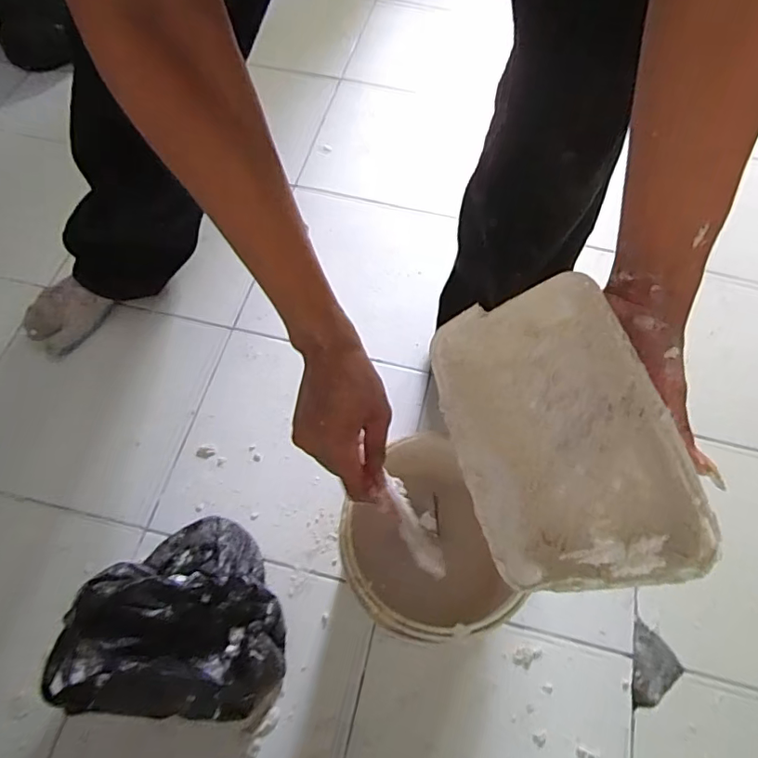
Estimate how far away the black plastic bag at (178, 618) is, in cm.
55.5
